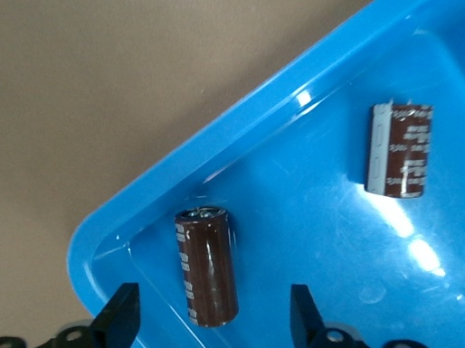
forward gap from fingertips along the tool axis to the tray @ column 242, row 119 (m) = 0.01
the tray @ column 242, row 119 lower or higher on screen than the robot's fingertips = higher
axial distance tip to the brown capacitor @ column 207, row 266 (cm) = 2
